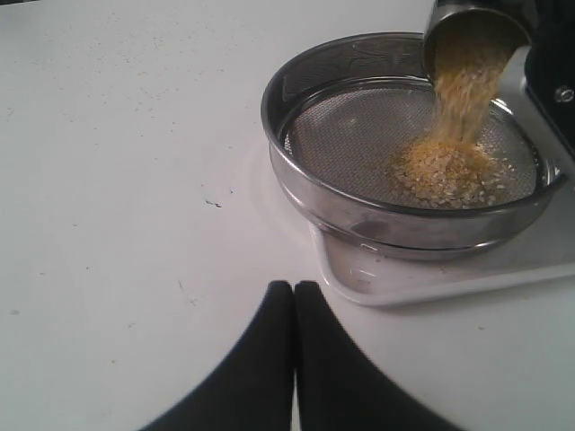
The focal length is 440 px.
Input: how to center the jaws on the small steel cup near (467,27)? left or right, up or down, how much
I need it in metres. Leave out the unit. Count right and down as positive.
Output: (+0.102, -0.072)
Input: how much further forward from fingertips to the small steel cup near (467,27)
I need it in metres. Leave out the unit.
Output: 0.171
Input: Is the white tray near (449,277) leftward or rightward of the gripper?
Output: right
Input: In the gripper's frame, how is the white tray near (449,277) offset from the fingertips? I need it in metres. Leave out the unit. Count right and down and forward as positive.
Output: (+0.096, +0.068, +0.132)
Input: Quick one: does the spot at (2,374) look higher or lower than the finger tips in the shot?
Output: lower
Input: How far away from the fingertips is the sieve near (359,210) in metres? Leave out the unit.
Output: 0.136
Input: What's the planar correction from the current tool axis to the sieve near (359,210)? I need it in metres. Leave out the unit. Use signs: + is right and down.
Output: (+0.040, +0.023)
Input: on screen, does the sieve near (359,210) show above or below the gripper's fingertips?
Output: above
